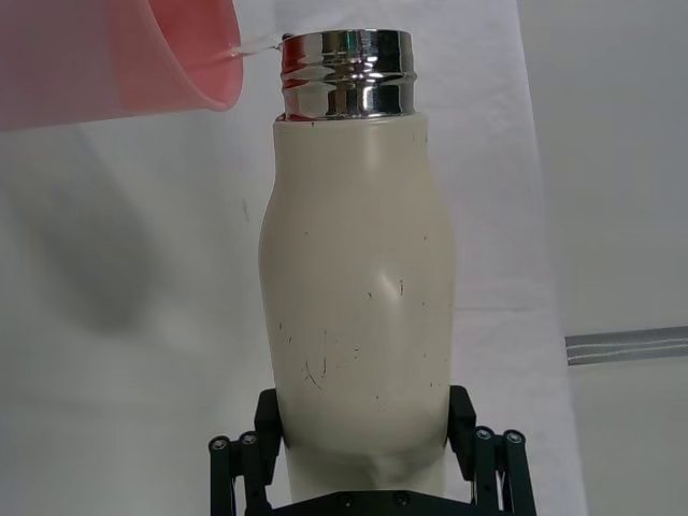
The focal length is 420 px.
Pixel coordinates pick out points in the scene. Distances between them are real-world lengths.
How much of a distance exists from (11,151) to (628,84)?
779 mm

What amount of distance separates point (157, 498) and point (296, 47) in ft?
0.664

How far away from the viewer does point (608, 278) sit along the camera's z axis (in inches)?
26.56

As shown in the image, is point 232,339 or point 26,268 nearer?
point 26,268

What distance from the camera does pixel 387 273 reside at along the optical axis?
12.0 centimetres

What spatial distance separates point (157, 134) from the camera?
0.229 meters

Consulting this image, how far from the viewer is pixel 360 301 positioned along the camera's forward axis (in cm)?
12.3

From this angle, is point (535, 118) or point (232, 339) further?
point (535, 118)

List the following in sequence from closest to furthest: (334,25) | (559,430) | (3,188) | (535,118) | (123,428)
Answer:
(3,188) < (123,428) < (559,430) < (334,25) < (535,118)

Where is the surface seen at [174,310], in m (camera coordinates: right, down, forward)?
(-0.095, 0.024, 0.227)

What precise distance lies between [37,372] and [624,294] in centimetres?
75.8

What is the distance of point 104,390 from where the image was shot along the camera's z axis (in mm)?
176

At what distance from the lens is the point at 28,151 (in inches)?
5.96

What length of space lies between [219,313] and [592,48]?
69.9 cm

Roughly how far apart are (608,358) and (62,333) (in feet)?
2.483

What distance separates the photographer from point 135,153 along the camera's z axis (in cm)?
21.0

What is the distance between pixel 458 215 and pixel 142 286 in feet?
1.413

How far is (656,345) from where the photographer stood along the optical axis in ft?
2.195

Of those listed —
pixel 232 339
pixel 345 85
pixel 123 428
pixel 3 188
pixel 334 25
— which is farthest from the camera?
pixel 334 25

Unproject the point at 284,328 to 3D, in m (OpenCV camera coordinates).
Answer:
(-0.021, 0.020, 0.135)

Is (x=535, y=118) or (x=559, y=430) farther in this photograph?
(x=535, y=118)

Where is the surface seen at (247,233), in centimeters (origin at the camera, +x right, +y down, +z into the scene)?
(-8.0, -2.4, 32.8)

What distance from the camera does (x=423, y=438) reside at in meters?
0.146
